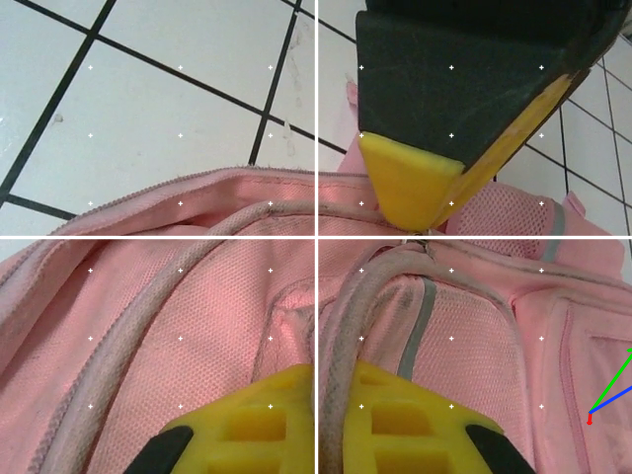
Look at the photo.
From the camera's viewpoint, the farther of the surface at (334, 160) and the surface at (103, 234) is the surface at (334, 160).
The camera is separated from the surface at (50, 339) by 11 centimeters.
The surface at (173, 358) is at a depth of 10 centimeters.
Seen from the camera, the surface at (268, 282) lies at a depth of 12 centimeters.
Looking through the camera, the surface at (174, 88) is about 22 centimeters away.
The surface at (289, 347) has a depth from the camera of 11 centimeters.
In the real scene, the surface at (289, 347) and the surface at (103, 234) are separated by 7 centimeters, point to point.
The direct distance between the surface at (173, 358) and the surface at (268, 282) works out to 3 centimeters.
